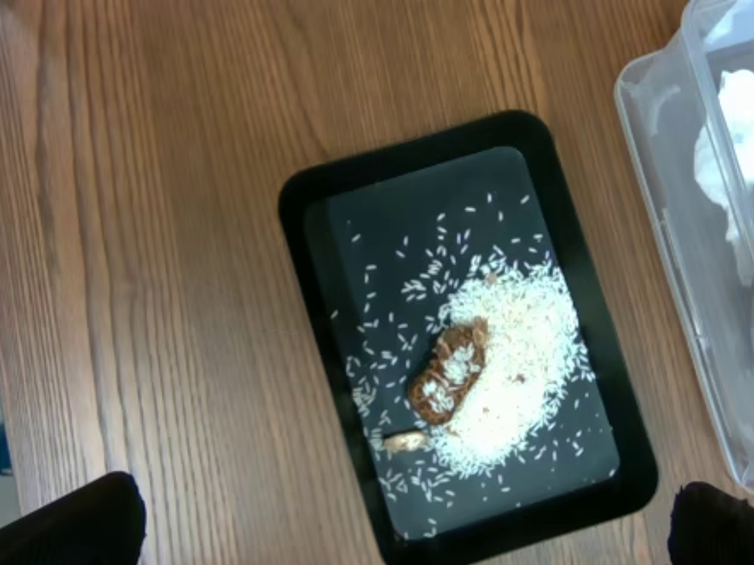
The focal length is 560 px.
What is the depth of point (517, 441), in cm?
38.7
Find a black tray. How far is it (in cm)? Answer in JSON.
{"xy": [323, 207], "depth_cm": 39.6}
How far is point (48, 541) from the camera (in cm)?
7.1
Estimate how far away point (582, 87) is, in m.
0.41
